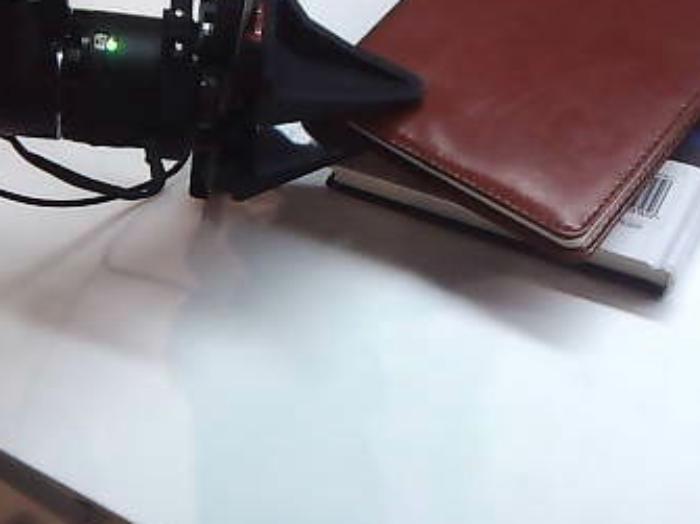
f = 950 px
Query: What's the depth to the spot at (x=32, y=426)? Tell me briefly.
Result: Roughly 18.2 inches.
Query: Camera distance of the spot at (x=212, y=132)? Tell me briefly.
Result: 17.0 inches, roughly.
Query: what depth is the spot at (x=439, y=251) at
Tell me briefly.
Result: 18.4 inches, roughly.
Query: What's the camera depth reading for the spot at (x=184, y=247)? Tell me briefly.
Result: It's 19.7 inches away.
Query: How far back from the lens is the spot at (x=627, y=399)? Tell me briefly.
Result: Maybe 16.0 inches.
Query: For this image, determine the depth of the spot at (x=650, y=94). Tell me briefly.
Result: Looks like 17.0 inches.
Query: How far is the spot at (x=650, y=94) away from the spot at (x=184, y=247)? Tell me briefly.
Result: About 9.3 inches, straight-line.
